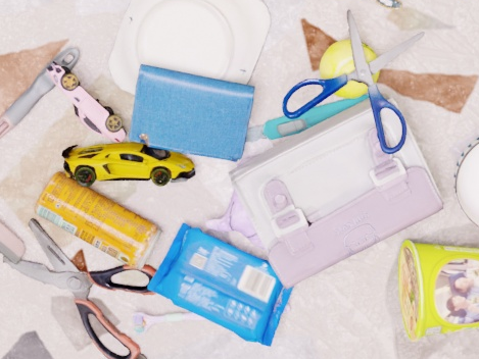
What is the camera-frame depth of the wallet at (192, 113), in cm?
105.6
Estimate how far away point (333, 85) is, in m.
0.98
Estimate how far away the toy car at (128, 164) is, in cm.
108.3
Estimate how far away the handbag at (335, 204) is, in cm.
101.9
